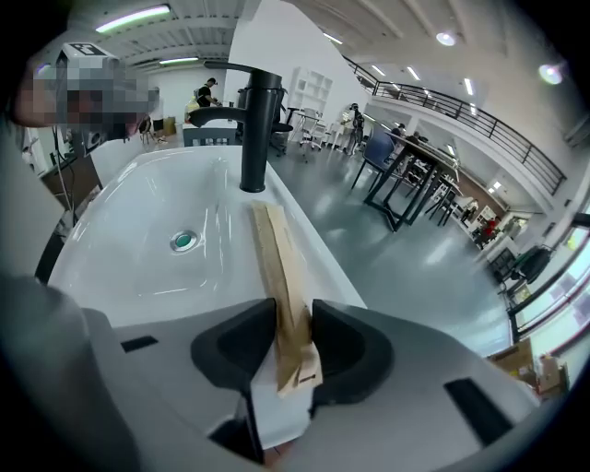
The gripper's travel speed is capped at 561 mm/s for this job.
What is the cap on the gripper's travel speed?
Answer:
561 mm/s
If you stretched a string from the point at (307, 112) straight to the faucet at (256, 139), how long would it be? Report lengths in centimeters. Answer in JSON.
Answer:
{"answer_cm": 373.0}
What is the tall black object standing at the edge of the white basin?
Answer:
A faucet
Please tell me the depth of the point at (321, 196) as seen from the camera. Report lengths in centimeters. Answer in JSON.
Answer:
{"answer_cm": 132.1}
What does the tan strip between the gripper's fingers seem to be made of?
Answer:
It looks like it is made of paper, or something similar to paper.
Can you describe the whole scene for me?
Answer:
A gripper with dark fingertips is holding a folded tan strip over a white sink with a black faucet. Behind it is a large, bright room with a grey floor, tables, chairs and a few people. A railing runs along an upper level on the right.
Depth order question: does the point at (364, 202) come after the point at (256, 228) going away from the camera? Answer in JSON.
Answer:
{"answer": true}
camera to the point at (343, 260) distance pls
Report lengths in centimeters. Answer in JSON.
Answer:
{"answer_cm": 84.1}
